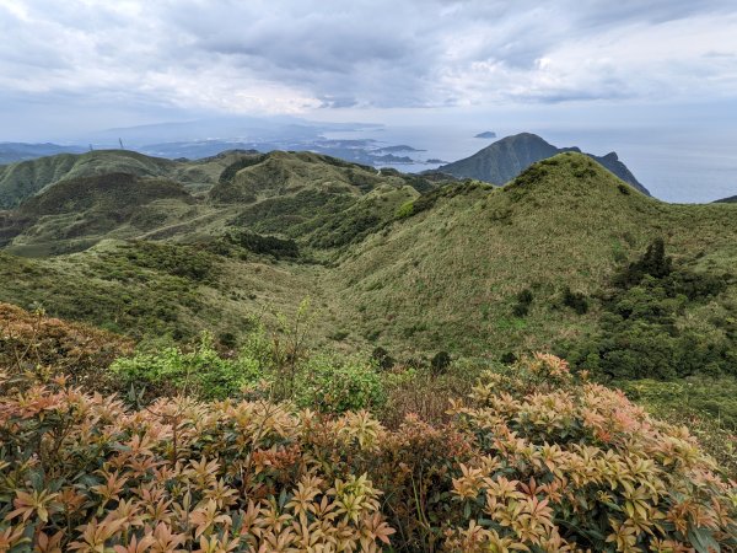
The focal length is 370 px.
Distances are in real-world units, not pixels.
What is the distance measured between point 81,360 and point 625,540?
1255 cm

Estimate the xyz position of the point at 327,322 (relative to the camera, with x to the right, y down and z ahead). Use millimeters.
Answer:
(-4424, 4952, 39781)

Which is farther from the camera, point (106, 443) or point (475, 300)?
point (475, 300)

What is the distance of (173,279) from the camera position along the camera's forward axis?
37.6 meters

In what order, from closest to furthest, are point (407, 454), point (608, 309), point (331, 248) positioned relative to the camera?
point (407, 454), point (608, 309), point (331, 248)

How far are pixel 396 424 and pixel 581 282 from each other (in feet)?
107

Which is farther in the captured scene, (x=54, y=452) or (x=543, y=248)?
(x=543, y=248)

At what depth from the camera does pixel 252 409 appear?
189 inches

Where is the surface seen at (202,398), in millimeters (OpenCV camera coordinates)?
(-4065, 2985, 9039)

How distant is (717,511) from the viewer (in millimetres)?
3734

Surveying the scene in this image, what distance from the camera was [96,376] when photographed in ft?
29.8

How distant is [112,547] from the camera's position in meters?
2.88

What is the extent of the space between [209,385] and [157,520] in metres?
7.44

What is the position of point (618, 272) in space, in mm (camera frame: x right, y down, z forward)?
(22818, -392, 33781)

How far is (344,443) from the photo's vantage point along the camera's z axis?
457 centimetres

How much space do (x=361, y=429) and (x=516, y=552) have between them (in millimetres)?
2026

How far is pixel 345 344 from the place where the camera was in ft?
108

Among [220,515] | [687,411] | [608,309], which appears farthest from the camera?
[608,309]

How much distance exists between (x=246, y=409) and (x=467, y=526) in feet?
9.45

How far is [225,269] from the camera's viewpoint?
1903 inches

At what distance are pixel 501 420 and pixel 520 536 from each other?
6.50 ft

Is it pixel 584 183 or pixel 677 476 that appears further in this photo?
pixel 584 183

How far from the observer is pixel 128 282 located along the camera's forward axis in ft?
110
